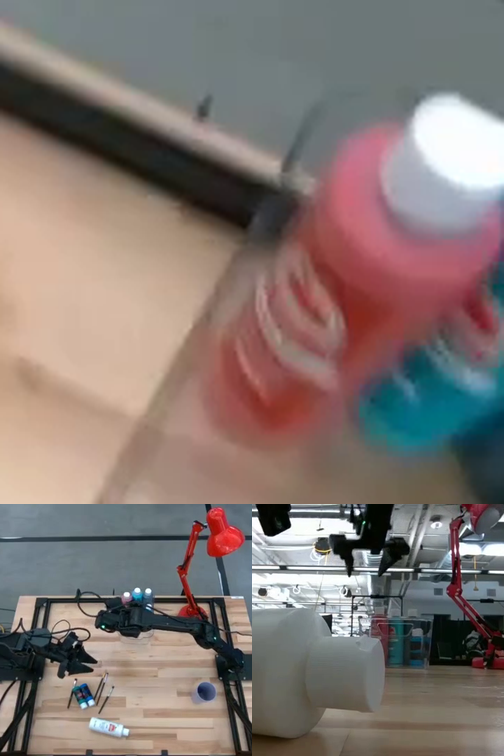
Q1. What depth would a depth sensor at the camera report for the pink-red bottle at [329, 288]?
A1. 26 cm.

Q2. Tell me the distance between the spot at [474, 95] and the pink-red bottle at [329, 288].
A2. 158 cm.

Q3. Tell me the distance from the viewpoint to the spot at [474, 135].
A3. 23 cm.

